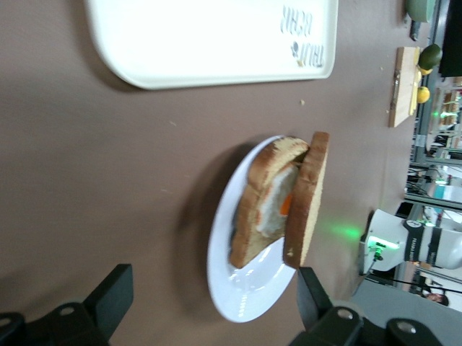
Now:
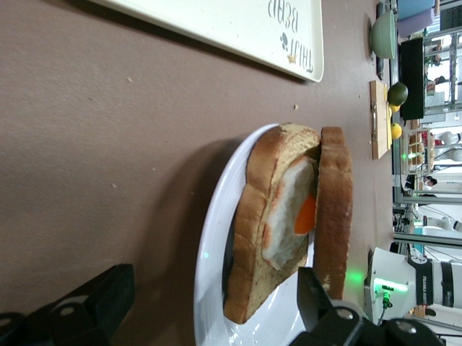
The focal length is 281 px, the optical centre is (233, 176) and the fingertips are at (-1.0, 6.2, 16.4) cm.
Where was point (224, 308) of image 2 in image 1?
[229, 258]
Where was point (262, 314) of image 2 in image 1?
[255, 263]
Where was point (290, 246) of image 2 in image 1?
[277, 222]
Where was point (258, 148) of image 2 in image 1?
[256, 162]
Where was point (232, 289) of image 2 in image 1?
[234, 247]
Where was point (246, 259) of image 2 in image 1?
[244, 230]
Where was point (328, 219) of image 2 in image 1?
[293, 216]
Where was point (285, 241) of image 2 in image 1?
[272, 220]
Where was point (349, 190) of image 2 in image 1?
[309, 200]
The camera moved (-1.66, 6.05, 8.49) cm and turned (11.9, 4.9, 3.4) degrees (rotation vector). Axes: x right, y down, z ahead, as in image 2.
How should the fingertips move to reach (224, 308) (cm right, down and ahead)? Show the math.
Match in image 1: (229, 258)
Lens distortion: small
With the camera's turn undone = (229, 258) rotated by (-11.9, -4.9, -3.4) degrees = (211, 328)
Disparity in y = 328 − 308 = 20 px
Pixels from centre = 328 − 176 = 152 px
Depth = (focal length × move down − pixels from centre × move ahead) ÷ disparity = (281 × 6.05 − 152 × 8.49) ÷ 20 = (1700.05 − 1290.48) ÷ 20 = 409.57 ÷ 20 = 20.5 cm
Right of the camera ≈ -0.6 cm
Down from the camera ≈ 9.8 cm
From the fingertips = (right, down, depth) − fingertips = (-0.6, 9.8, 20.5) − (-1.0, 6.2, 16.4) = (0.4, 3.6, 4.1) cm
Between the fingers? no
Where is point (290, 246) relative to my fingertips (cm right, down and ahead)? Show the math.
Match in image 1: (277, 222)
Lens distortion: small
With the camera's turn undone = (277, 222) rotated by (-11.9, -4.9, -3.4) degrees = (259, 282)
Disparity in y = 282 − 246 = 36 px
Pixels from centre = 282 − 176 = 106 px
Depth = (focal length × move down − pixels from centre × move ahead) ÷ disparity = (281 × 6.05 − 106 × 8.49) ÷ 36 = (1700.05 − 899.94) ÷ 36 = 800.11 ÷ 36 = 22.2 cm
Right of the camera = (x − centre x) × depth ÷ focal length = (290 − 233) × 22.2 ÷ 281 = 4.5 cm
Down from the camera = (y − centre y) × depth ÷ focal length = (246 − 176) × 22.2 ÷ 281 = 5.5 cm
From the fingertips = (right, down, depth) − fingertips = (4.5, 5.5, 22.2) − (-1.0, 6.2, 16.4) = (5.5, -0.7, 5.8) cm
Between the fingers? no
